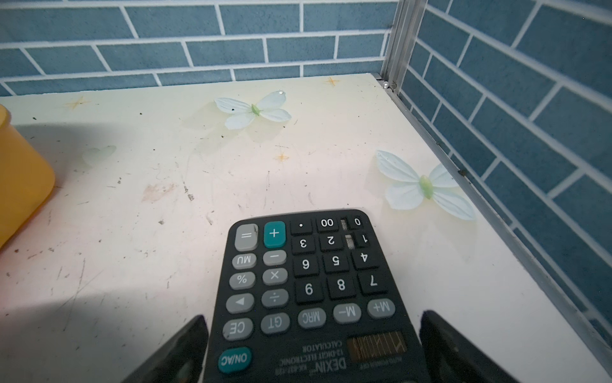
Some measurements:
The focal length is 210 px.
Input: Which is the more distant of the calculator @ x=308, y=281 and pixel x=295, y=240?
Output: It's pixel x=295, y=240.
